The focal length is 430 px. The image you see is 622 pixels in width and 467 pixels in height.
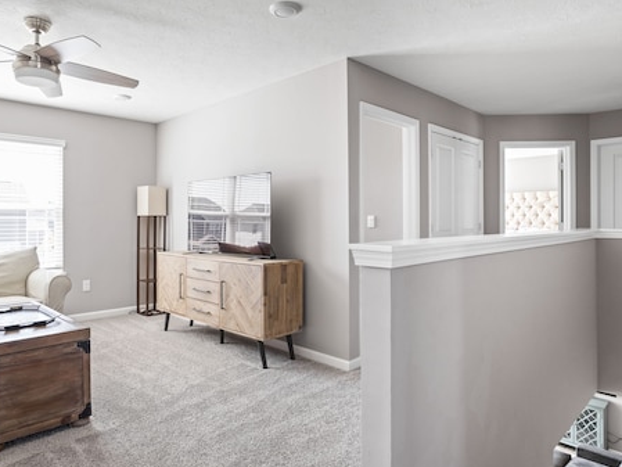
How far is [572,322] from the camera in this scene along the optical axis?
10.8 ft

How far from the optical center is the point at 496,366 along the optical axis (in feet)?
7.29

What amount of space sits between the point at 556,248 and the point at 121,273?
455 cm

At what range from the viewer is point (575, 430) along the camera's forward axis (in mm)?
6975

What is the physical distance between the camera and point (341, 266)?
3.54 m

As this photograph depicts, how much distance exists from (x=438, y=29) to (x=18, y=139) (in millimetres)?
4197

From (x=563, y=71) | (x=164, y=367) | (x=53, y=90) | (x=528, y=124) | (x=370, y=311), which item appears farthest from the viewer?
(x=528, y=124)

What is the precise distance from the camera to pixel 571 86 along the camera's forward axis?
4.45 meters

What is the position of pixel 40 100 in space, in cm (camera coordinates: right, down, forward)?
(-288, -142, 434)

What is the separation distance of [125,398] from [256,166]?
235 centimetres

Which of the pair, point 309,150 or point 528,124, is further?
point 528,124

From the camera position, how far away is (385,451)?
4.99 ft

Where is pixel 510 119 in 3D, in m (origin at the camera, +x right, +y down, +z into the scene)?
(2.46, -1.42, 5.65)

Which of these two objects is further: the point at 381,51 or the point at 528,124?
the point at 528,124

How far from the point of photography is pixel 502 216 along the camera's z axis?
5701 millimetres

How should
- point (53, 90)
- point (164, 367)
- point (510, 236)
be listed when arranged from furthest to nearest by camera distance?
1. point (164, 367)
2. point (53, 90)
3. point (510, 236)

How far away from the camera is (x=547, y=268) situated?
2802 mm

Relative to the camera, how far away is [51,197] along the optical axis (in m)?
4.63

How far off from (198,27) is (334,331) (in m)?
2.49

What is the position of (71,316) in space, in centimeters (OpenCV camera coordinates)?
(-275, 95, 473)

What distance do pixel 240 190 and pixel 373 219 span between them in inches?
49.2

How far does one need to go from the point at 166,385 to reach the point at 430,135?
3377 mm

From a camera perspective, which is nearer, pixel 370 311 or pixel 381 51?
pixel 370 311
